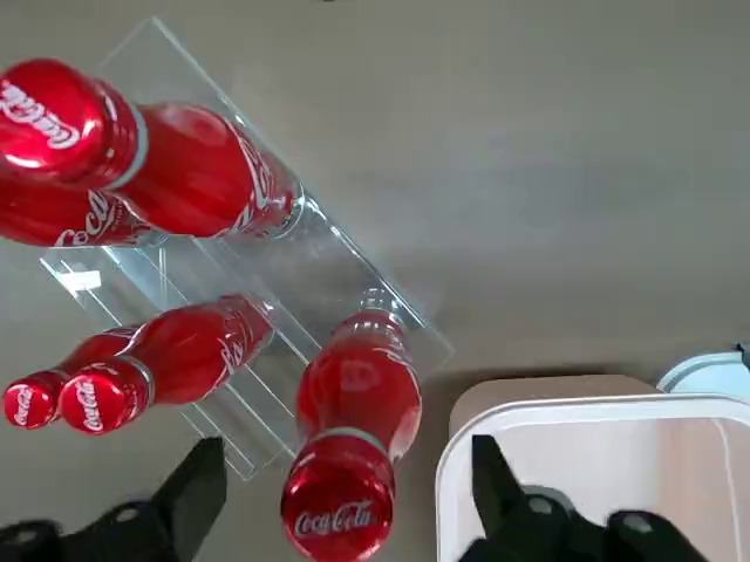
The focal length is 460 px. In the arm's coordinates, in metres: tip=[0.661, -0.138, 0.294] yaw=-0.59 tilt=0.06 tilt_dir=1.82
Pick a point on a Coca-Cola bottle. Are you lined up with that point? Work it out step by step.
Coca-Cola bottle: pixel (352, 433)
Spot straight below the gripper: (351, 441)
Gap right in the image ~ 0.003 m
Gap up in the image ~ 0.015 m
Image right, in the arm's axes = (cos(yaw), sin(yaw)) = (cos(-0.59), sin(-0.59)) = (0.831, -0.556)
Image up, in the arm's axes = (-sin(yaw), cos(yaw)) = (0.556, 0.831)
Move = gap right * image right + gap up * image up = 0.003 * (0.831, -0.556) + 0.015 * (0.556, 0.831) = (0.011, 0.011) m
New position = tip + move = (0.661, -0.138) + (0.011, 0.011) = (0.672, -0.127) m
Length of the move = sqrt(0.011**2 + 0.011**2) = 0.016 m
Lined up (within 0.02 m)? 0.016 < 0.02, so yes
